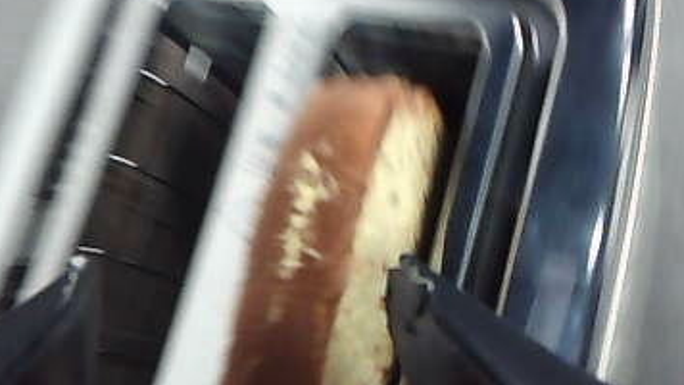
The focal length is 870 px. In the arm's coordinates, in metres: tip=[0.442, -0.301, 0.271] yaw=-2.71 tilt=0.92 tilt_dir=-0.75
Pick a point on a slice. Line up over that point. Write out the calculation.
Slice: pixel (319, 303)
Spot straight below the gripper: (308, 319)
Offset right in the image: about 0.001 m
Offset up in the image: about 0.003 m
Image right, in the arm's axes = (cos(yaw), sin(yaw)) = (cos(-2.71), sin(-2.71)) = (-0.908, -0.418)
Image up, in the arm's axes = (-sin(yaw), cos(yaw)) = (0.418, -0.908)
Move = offset right * image right + offset up * image up = 0.001 * (-0.908, -0.418) + 0.003 * (0.418, -0.908) = (0.000, -0.003) m
Target = tip + move = (0.442, -0.301) + (0.000, -0.003) = (0.442, -0.304) m
Distance to move = sqrt(0.000^2 + (-0.003)^2) = 0.003 m
Lined up before the move (within 0.02 m)? 0.003 < 0.02, so yes
